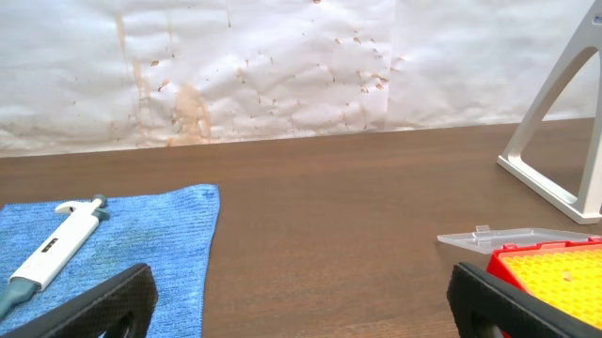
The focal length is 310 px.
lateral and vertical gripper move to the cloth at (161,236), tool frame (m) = 0.176 left, 0.163 down
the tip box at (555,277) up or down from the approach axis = down
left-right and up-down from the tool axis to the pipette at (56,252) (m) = 0.266 left, 0.149 down
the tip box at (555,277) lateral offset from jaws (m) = 0.197 right
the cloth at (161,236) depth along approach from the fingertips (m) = 0.213
